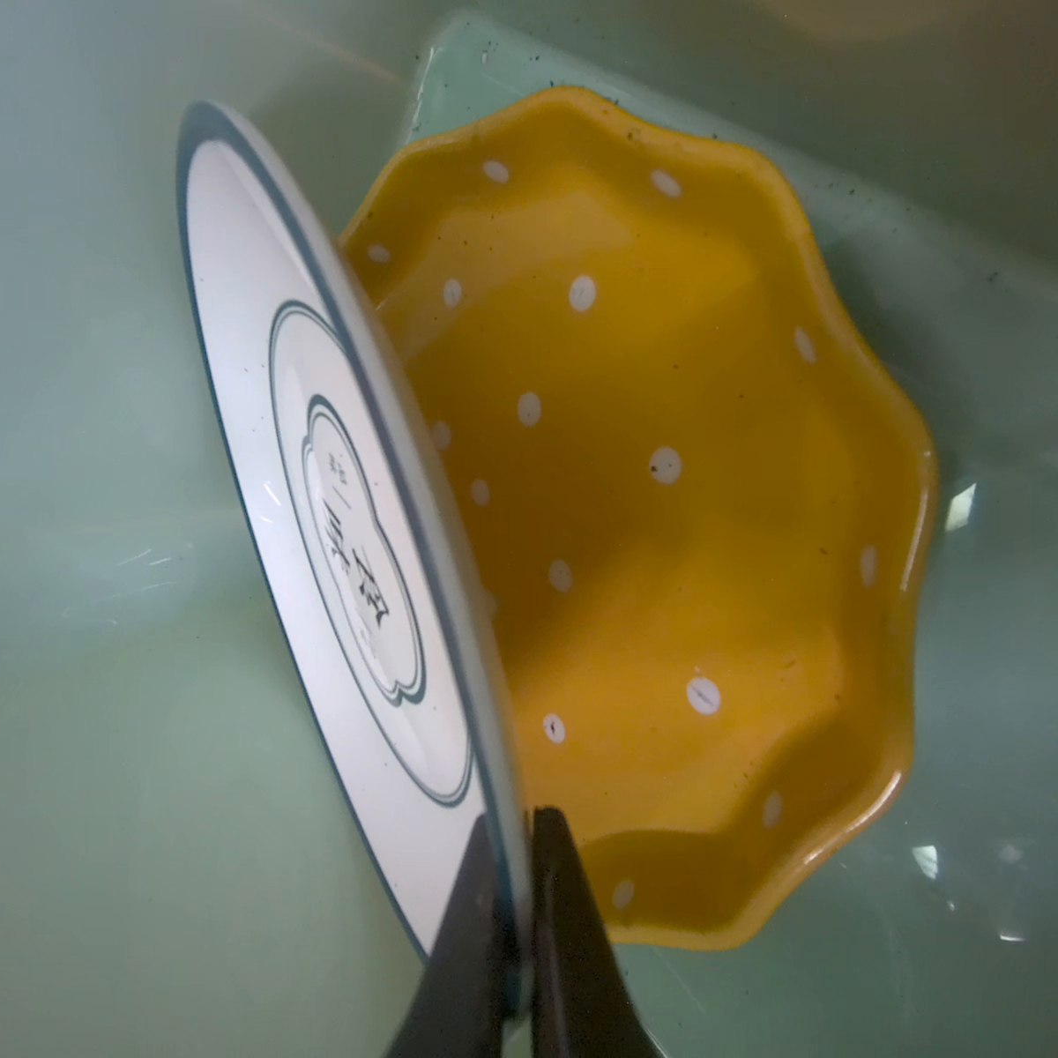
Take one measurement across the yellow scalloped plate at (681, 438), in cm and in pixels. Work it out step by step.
Physical size ≈ 15.7 cm
Opposite edges: (552, 89), (810, 871)
Apparent size = √((810 - 552)² + (871 - 89)²) = 823 px
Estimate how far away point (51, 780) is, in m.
0.168
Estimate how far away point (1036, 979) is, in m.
0.114
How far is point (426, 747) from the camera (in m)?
0.135
